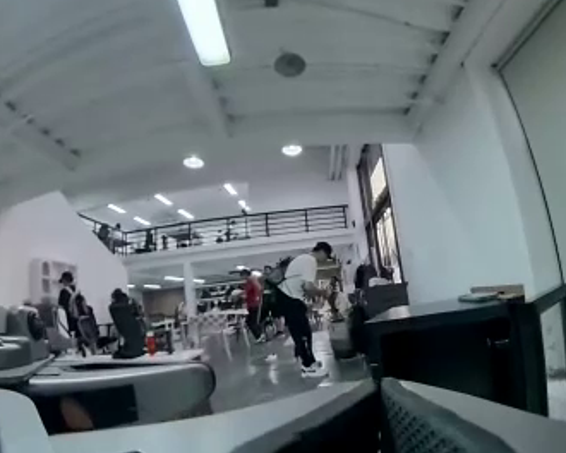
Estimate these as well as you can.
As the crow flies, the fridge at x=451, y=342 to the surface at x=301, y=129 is 2.72 m.
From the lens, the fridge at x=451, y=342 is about 0.50 m away.
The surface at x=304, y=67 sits 1.72 m from the camera.
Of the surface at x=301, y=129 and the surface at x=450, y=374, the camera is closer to the surface at x=450, y=374.
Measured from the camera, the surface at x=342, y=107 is 2.72 m away.
